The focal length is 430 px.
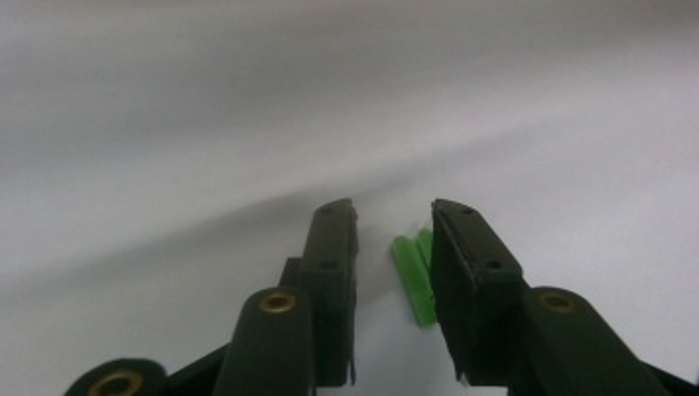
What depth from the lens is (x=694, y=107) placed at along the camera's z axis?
18.4 centimetres

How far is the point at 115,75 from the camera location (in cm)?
12.2

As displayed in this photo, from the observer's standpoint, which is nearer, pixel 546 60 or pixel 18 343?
pixel 18 343

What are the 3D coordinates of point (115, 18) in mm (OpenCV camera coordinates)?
(-71, -54, 130)

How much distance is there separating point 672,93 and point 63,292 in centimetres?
23.4

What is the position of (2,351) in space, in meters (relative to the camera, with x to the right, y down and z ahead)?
(-0.074, 0.033, 0.090)

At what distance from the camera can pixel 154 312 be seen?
100 millimetres

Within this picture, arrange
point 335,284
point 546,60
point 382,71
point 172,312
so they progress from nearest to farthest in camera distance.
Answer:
point 335,284 → point 172,312 → point 382,71 → point 546,60

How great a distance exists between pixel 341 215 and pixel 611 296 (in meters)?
0.10

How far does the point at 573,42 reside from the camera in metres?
0.18

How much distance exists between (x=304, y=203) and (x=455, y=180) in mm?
50

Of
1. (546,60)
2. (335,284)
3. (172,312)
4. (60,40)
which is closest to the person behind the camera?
(335,284)

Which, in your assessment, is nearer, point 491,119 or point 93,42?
point 93,42

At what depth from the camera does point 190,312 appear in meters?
0.10

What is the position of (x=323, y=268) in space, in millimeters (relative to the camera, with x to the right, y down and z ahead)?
(-5, 13, 76)

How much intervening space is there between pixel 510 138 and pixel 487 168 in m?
0.02

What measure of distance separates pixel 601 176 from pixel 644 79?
2.51 inches

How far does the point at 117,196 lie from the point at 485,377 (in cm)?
9.6

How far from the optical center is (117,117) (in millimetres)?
117

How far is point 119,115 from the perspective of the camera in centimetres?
11.8

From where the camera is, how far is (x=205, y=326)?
102mm

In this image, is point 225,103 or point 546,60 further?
point 546,60

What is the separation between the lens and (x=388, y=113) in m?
0.14
